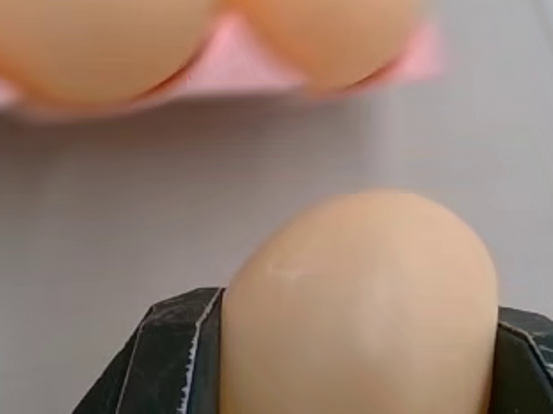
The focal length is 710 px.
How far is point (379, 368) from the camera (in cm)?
7.8
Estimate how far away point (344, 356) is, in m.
0.078
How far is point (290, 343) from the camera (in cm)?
8.0
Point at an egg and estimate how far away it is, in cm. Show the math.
Position in the image: (354, 358)
Edge pixels: (223, 363), (490, 371)
Size in the image = √((490 - 223)² + (371 - 363)²) = 267 px
Actual size ≈ 3.1 cm
Depth = focal length · actual size / size in the image = 710 · 3.1 / 267 = 8.2 cm
